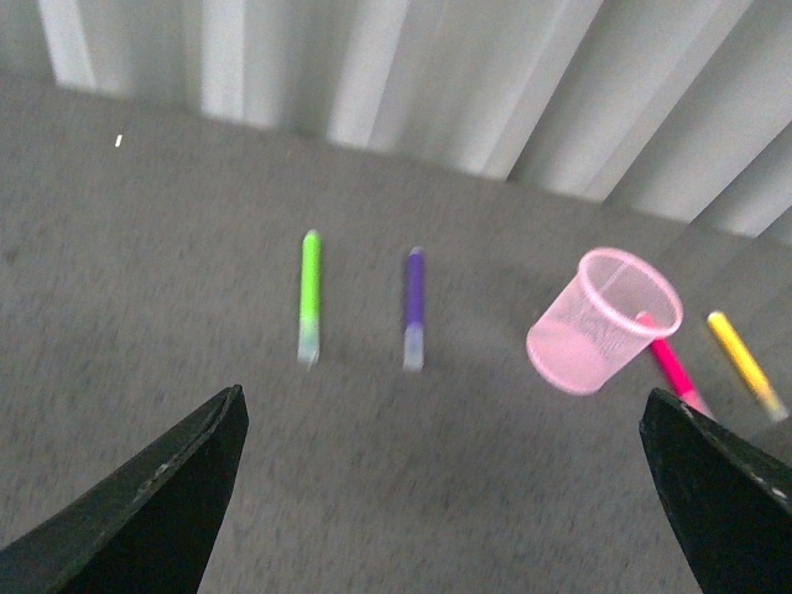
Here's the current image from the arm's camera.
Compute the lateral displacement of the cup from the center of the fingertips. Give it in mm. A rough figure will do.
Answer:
From here, 142 mm right.
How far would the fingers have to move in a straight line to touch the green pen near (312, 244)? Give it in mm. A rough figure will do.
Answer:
roughly 361 mm
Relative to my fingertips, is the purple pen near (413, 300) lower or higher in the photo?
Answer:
In the photo, the purple pen near (413, 300) appears higher than the fingertips.
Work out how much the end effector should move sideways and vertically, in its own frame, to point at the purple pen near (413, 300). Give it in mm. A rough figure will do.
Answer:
Go 8 mm right and 148 mm down.
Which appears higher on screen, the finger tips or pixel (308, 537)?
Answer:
The finger tips are higher in the 2D image.
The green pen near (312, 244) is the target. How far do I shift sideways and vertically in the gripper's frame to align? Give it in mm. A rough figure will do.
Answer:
You'd move 83 mm left and 106 mm down.
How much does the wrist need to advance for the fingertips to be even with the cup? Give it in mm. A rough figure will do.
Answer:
The cup is 242 mm ahead.
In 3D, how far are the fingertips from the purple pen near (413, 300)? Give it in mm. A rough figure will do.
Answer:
About 341 mm straight-line.
